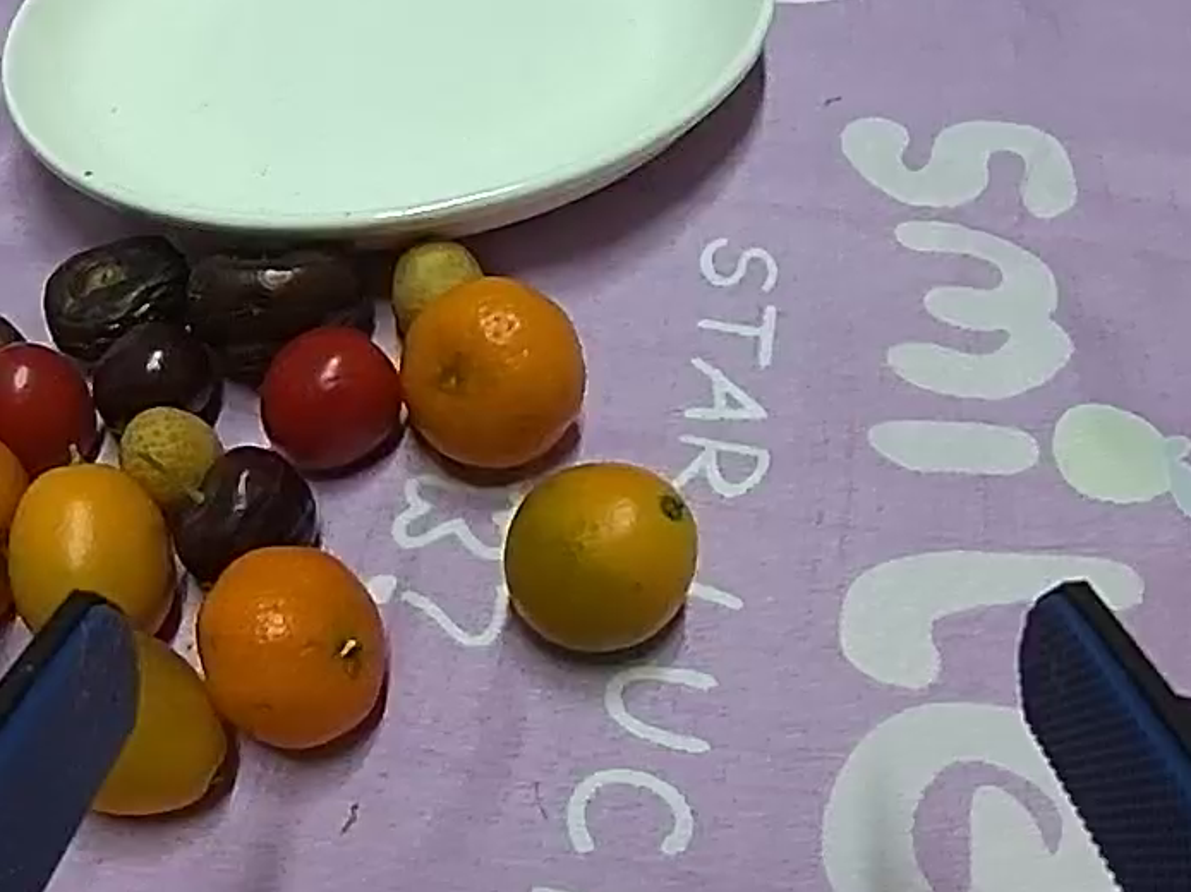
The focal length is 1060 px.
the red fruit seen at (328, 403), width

32 mm

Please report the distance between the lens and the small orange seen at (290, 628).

174 mm

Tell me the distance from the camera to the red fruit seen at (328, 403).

220 mm

